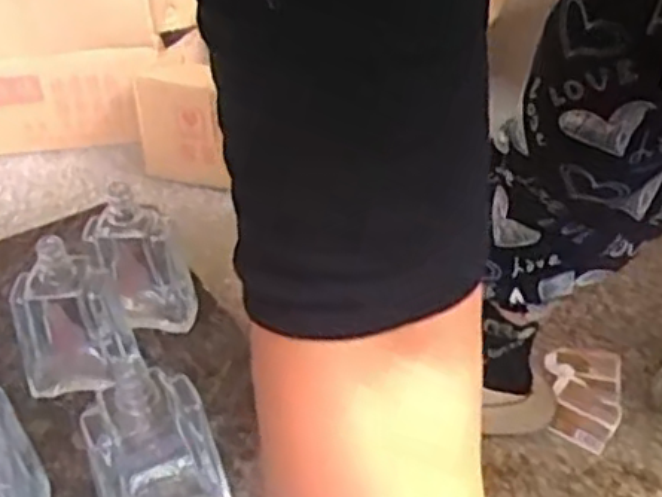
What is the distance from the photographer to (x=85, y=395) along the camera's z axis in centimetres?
86.1

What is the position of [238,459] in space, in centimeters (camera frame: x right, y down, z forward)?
(-8.5, 19.4, 78.9)

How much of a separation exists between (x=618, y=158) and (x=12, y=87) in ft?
3.67

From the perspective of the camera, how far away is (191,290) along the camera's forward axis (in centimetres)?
94.1

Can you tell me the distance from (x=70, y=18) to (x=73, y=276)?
74.4 cm

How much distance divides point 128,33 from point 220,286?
0.51 metres

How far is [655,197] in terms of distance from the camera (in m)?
0.71

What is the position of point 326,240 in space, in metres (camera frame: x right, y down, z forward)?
(-0.001, -0.003, 0.266)

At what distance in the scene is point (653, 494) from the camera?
895 millimetres

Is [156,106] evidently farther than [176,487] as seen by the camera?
Yes

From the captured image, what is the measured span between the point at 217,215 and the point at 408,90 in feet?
3.48

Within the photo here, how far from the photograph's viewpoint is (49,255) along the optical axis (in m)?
0.79

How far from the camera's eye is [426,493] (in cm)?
27.7

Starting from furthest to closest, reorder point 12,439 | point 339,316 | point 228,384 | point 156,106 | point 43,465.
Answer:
point 156,106
point 228,384
point 43,465
point 12,439
point 339,316

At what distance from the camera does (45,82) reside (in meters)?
1.44

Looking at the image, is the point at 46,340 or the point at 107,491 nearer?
the point at 107,491

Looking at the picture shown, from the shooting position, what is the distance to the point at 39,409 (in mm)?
860

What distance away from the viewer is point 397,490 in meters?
0.27

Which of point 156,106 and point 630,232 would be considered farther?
point 156,106

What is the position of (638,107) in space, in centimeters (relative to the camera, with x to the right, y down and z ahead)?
(21.7, -9.9, 60.9)

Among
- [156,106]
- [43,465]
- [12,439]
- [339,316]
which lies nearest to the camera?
[339,316]

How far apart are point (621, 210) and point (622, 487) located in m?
0.34

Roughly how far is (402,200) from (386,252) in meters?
0.02
